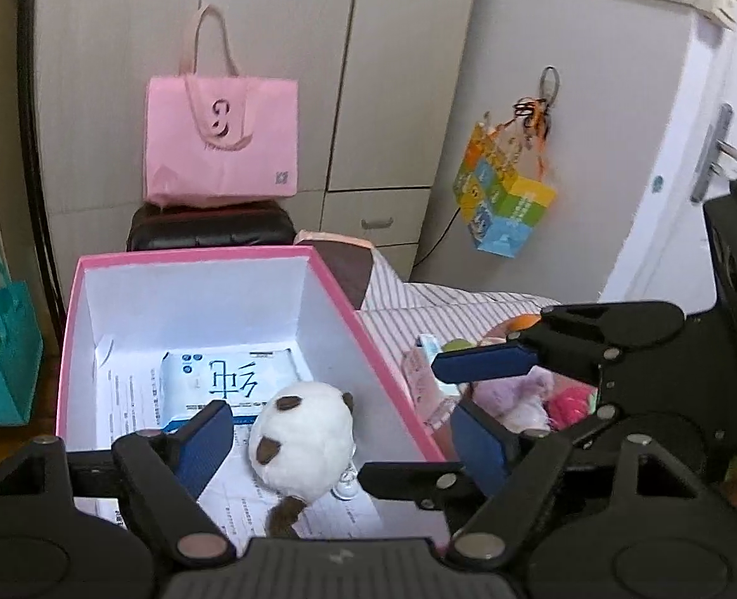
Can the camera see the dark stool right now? Yes.
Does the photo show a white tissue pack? Yes.
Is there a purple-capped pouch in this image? No.
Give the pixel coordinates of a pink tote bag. (222, 141)
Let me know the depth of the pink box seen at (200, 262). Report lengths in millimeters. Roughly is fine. 377 mm.
